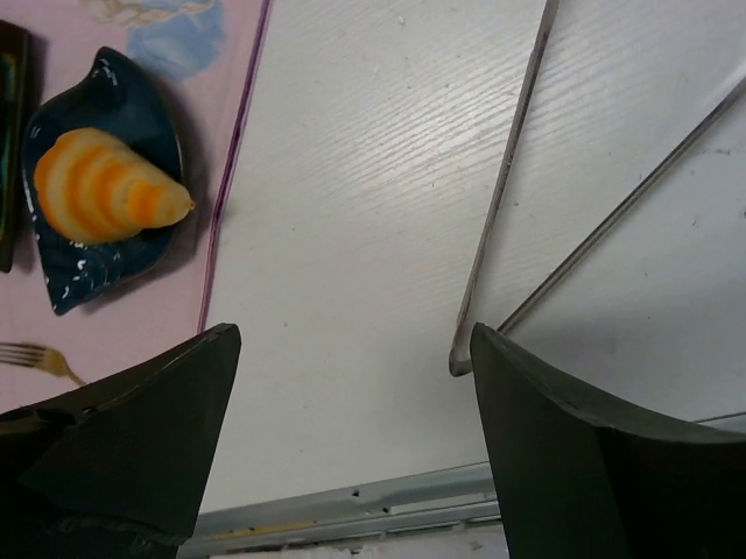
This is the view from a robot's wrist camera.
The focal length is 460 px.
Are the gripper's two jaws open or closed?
Open

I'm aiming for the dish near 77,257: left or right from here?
Left.

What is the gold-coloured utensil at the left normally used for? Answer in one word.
Eating

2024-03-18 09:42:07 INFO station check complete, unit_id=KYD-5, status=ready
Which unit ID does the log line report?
The log line reports the unit ID KYD-5.

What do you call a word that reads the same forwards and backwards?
A word that reads the same in both directions is called a palindrome.

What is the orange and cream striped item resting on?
A dark blue dish

